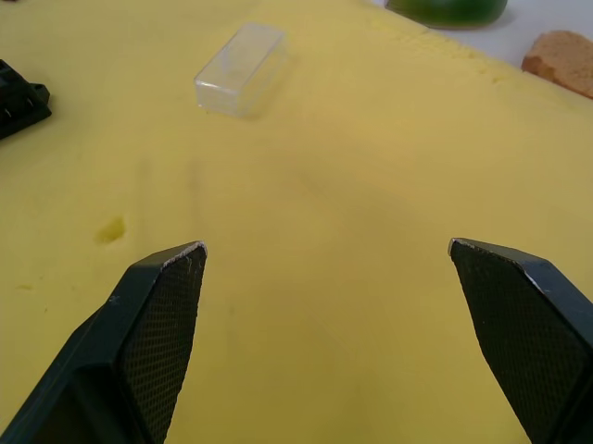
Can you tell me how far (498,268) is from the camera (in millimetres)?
80

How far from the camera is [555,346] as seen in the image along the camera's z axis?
0.205 feet

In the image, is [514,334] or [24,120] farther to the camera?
[24,120]

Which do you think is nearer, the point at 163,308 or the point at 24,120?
the point at 163,308

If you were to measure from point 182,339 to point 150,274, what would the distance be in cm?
1.9

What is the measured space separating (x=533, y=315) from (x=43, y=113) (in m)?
0.323

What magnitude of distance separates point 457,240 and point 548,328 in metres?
0.040

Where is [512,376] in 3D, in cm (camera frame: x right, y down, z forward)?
(4.5, 3.2, 7.5)

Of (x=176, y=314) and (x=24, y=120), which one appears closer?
(x=176, y=314)

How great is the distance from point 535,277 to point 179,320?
0.073m

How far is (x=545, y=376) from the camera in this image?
0.065m

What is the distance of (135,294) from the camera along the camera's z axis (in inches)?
2.61

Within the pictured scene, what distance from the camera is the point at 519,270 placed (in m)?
0.072

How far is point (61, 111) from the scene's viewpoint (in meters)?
0.281

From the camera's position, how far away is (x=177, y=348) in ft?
0.256

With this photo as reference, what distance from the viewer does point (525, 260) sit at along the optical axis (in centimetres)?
7.4

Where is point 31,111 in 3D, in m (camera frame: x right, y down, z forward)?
(-0.194, -0.082, 0.264)

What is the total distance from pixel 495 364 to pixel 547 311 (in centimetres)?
2.4

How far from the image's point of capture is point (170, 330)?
7.4cm

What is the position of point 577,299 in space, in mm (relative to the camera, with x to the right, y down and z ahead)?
(50, 14, 65)

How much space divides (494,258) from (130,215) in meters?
0.191
